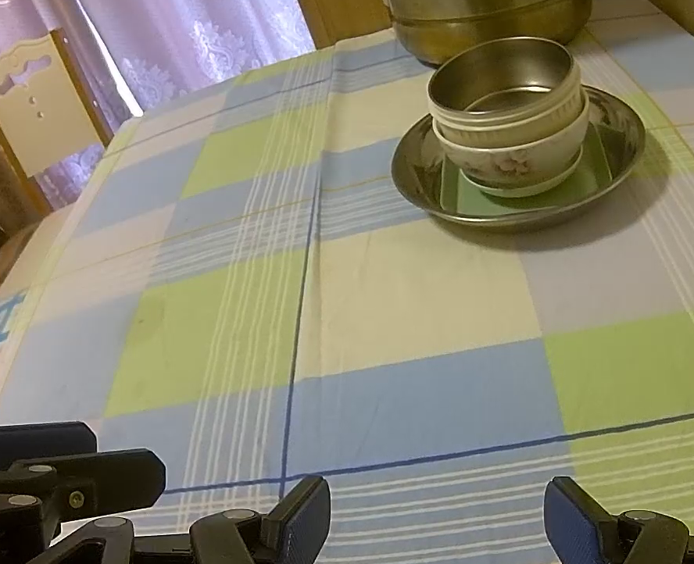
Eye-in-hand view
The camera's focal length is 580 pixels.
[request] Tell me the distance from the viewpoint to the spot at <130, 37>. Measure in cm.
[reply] Approx. 169.8 centimetres
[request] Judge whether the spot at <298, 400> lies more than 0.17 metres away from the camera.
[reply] Yes
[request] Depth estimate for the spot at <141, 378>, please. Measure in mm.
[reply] Approx. 472 millimetres
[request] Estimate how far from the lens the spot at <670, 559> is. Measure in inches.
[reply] Approx. 2.7 inches
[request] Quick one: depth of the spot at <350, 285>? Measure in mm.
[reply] Approx. 459 millimetres
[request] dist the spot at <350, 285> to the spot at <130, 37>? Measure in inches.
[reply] Approx. 64.8 inches
